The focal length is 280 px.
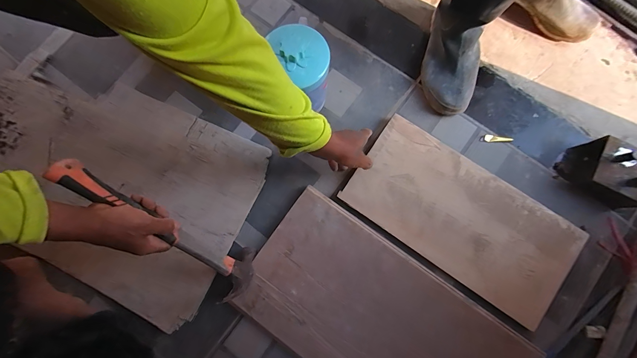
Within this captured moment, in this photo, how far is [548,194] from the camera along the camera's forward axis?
0.552 m

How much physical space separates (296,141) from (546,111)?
0.542 metres

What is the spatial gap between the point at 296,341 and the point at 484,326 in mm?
331

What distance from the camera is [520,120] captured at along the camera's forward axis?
1.907 ft

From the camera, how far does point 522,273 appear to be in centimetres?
51.5

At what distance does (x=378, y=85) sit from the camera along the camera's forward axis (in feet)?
2.015

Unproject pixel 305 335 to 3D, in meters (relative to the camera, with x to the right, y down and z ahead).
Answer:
(-0.025, 0.286, 0.517)

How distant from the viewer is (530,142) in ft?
1.878

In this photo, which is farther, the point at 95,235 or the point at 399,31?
the point at 399,31

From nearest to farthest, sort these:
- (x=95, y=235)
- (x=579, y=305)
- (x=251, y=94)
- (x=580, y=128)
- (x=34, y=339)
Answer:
(x=251, y=94) → (x=95, y=235) → (x=34, y=339) → (x=579, y=305) → (x=580, y=128)

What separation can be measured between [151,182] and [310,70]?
0.390 m

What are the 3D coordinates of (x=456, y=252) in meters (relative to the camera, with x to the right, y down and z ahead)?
(0.259, 0.137, 0.530)

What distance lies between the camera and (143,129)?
60.4 cm

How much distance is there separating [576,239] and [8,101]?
3.772ft

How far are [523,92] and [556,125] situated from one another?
0.093 meters

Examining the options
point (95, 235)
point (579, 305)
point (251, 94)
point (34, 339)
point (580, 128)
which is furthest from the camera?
point (580, 128)

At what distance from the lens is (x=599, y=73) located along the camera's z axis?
0.619 metres

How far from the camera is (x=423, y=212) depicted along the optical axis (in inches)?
21.50

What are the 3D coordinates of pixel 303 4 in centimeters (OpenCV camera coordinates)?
(-3.5, -39.7, 64.4)

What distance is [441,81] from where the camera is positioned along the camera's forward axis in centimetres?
57.2

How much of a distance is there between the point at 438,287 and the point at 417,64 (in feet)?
1.500

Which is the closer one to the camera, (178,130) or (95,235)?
(95,235)

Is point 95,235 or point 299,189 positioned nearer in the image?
point 95,235
